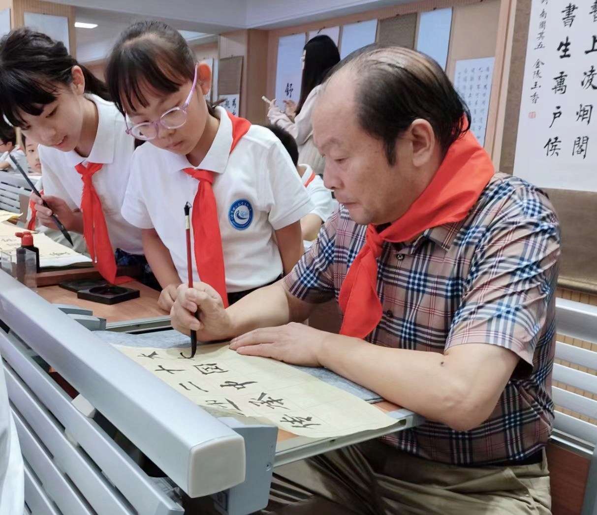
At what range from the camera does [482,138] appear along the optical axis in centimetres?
389

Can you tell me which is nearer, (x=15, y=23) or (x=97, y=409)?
(x=97, y=409)

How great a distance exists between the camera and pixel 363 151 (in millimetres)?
942

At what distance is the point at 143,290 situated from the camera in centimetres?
158

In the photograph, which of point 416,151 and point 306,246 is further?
point 306,246

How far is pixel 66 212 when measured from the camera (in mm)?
1788

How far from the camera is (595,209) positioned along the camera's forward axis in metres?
2.19

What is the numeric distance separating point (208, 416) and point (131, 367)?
5.7 inches

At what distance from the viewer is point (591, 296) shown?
2305mm

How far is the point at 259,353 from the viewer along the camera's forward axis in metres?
0.97

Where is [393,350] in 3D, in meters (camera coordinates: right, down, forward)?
(0.15, 0.15, 0.88)

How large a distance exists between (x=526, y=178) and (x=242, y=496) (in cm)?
217

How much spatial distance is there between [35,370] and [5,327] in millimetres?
271

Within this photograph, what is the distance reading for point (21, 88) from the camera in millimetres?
1422

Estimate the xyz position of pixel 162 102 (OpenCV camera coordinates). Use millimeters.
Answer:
(-301, -345, 1260)

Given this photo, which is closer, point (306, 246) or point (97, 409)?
point (97, 409)

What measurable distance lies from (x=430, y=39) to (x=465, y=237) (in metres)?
3.64

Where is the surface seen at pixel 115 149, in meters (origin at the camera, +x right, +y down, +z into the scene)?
(-0.53, -0.31, 1.65)

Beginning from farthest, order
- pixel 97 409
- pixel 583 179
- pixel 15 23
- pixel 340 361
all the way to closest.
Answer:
pixel 15 23 > pixel 583 179 > pixel 340 361 > pixel 97 409

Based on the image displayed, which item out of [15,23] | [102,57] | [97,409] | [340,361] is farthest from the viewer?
[15,23]

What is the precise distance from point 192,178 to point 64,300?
0.46 metres

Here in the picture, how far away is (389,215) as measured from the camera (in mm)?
1023

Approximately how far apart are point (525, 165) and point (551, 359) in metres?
1.56
